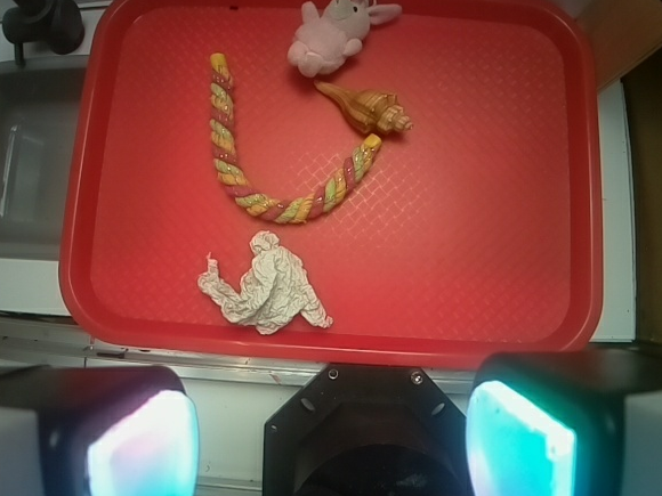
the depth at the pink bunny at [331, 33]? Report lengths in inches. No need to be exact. 12 in
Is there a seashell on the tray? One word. Yes
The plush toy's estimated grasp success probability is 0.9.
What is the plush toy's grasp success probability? 0.9
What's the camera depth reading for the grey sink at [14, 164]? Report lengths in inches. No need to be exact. 13 in
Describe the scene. A red tray holds a pink plush bunny, a brown spiral seashell, a curved multicoloured twisted rope and a crumpled piece of white paper. A grey basin is partly visible to the left. Dark gripper parts with bright glowing areas appear along the bottom edge.
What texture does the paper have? Crumpled and wrinkled
